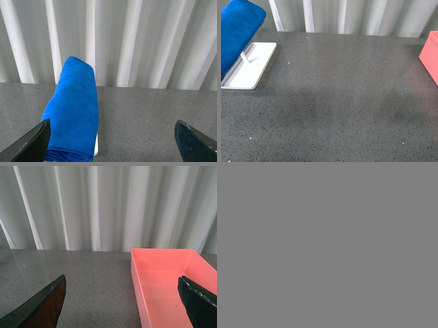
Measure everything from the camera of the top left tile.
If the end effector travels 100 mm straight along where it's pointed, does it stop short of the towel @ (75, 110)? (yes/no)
yes
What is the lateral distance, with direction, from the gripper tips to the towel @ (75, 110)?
5.4 cm left to line up with the towel @ (75, 110).
